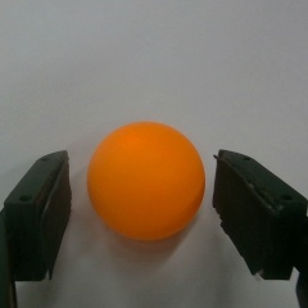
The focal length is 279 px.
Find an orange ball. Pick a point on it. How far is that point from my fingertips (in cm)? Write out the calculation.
Where the fingertips would meet: pixel (140, 170), depth ≈ 11.2 cm
Orange ball: pixel (145, 180), depth ≈ 7.9 cm
Forward = object depth - fingertip depth = 7.9 - 11.2 = -3.3 cm
Right of the fingertips ≈ -0.2 cm
Down from the fingertips ≈ 0.1 cm
Distance = √(forward² + right² + down²) = √((-3.3)² + (-0.2)² + 0.1²) = 3.3 cm
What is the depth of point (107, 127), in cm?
12.9
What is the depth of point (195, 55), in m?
0.166
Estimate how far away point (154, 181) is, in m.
0.078
